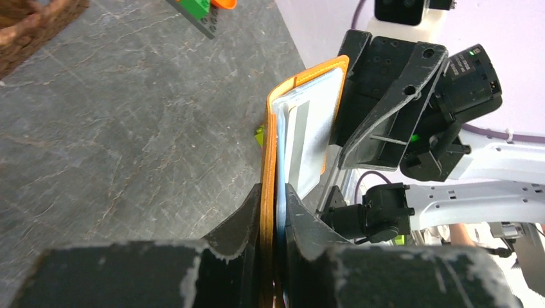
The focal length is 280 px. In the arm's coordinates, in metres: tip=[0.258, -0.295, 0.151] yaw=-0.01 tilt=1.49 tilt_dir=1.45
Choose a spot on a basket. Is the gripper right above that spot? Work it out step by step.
Basket: at (33, 22)
Spot straight below the gripper: (132, 234)
Gap right in the image ~ -0.115 m
Gap up in the image ~ 0.064 m
Image right, in the arm's axes = (cos(yaw), sin(yaw)) = (cos(-0.01), sin(-0.01)) = (1.000, -0.010)
Image up, in the arm's axes = (-sin(yaw), cos(yaw)) = (0.010, 1.000)
Move = gap right * image right + gap up * image up = -0.115 * (1.000, -0.010) + 0.064 * (0.010, 1.000) = (-0.114, 0.065) m
Target = tip + move = (0.258, -0.295) + (-0.114, 0.065) = (0.144, -0.230) m
Length of the move = sqrt((-0.114)**2 + 0.065**2) = 0.131 m
Lined up (within 0.02 m)? 0.131 >= 0.02, so no
